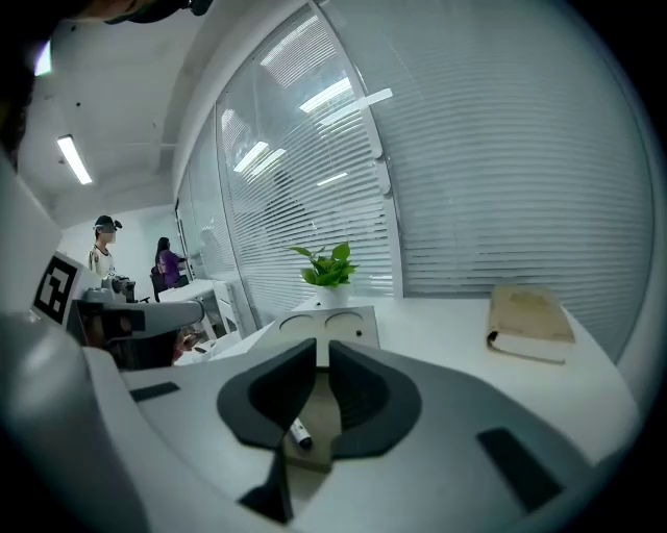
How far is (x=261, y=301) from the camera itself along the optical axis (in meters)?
0.989

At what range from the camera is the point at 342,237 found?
541 millimetres

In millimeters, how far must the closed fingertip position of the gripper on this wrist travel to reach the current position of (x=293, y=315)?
289

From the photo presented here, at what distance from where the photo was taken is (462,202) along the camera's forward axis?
1.035 ft

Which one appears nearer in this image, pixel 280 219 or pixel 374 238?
pixel 374 238

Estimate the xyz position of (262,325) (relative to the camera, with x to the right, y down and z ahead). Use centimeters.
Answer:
(-51.0, 45.6, 109.6)

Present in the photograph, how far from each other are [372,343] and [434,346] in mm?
130

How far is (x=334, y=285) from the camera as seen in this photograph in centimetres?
38.6

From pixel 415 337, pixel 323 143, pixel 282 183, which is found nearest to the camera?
pixel 415 337

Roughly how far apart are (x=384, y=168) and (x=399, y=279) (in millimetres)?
327

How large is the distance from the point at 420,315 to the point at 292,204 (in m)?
0.606

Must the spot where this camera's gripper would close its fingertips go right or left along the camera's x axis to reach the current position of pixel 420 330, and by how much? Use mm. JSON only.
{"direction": "right", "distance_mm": 204}

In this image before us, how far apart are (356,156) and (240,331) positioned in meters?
0.963

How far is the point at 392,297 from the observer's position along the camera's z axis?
48.0 centimetres

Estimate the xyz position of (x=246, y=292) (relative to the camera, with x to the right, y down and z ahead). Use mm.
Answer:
(-615, 199, 1079)

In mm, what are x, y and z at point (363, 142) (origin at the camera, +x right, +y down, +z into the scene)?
(104, -378, 403)

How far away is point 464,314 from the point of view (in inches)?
11.61

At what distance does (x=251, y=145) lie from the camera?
2.187 ft

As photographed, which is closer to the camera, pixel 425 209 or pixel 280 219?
pixel 425 209

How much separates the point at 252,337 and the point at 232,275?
3.033 feet

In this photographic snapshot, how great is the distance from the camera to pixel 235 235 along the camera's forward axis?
38.11 inches

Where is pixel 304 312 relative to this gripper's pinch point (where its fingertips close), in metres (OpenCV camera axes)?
(-0.055, 0.067, 0.275)

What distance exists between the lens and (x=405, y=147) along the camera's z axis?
350 millimetres

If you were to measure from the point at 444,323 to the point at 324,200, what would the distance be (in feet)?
1.696

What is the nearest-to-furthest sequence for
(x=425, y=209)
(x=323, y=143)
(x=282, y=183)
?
1. (x=425, y=209)
2. (x=323, y=143)
3. (x=282, y=183)

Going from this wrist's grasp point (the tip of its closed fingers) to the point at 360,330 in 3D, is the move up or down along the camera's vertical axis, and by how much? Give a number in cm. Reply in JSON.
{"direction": "down", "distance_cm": 6.4}

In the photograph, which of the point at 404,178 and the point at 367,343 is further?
the point at 404,178
